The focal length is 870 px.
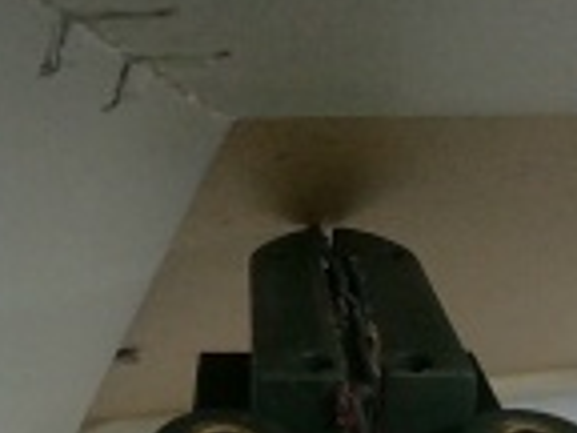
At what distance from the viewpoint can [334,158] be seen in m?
0.085

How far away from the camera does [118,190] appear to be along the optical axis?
80mm

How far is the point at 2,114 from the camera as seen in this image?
0.215 ft

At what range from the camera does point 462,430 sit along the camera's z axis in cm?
7.4

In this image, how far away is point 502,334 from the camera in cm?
21.0

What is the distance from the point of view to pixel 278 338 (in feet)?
0.273

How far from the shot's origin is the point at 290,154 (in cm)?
8.2

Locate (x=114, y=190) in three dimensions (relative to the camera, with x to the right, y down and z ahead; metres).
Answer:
(-0.016, -0.002, 0.080)

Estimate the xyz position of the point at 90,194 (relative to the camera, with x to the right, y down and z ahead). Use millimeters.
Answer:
(-18, -2, 79)

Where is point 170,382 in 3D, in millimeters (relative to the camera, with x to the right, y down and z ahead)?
(-28, 39, 200)

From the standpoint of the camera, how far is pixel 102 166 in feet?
0.246

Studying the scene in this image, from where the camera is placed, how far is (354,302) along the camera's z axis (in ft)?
0.297
